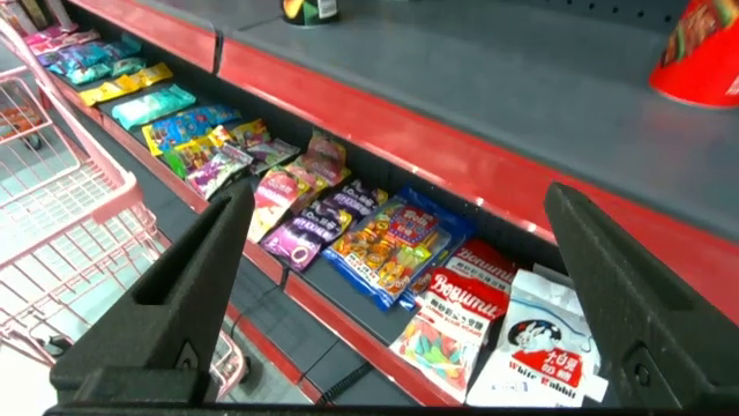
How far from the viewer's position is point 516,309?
0.56 meters

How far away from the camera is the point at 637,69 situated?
12.81 inches

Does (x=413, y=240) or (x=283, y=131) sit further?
(x=283, y=131)

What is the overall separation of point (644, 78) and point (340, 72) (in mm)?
251

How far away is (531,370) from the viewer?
0.51 metres

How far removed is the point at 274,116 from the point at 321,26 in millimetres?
649

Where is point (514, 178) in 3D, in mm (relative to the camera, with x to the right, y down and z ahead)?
(89, -19, 232)

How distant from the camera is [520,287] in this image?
0.58 meters

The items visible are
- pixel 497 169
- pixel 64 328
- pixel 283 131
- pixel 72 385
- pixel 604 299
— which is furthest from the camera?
pixel 64 328

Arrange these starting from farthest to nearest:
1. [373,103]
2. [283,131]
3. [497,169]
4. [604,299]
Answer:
1. [283,131]
2. [373,103]
3. [497,169]
4. [604,299]

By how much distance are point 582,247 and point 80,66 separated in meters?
1.59

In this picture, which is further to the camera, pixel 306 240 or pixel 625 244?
pixel 306 240

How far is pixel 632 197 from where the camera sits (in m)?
0.20

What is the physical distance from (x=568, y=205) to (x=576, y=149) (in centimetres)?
13.4

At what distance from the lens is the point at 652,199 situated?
19.8cm

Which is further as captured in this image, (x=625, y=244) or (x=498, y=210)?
(x=498, y=210)

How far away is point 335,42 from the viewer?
35.8cm

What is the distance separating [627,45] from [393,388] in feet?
2.68

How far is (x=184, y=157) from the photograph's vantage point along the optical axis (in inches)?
35.67

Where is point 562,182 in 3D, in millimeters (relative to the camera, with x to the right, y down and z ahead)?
(112, -16, 218)

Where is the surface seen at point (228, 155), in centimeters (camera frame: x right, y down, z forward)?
(-32.6, -12.4, 88.2)

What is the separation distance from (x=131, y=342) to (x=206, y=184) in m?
0.84

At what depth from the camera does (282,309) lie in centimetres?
107.2
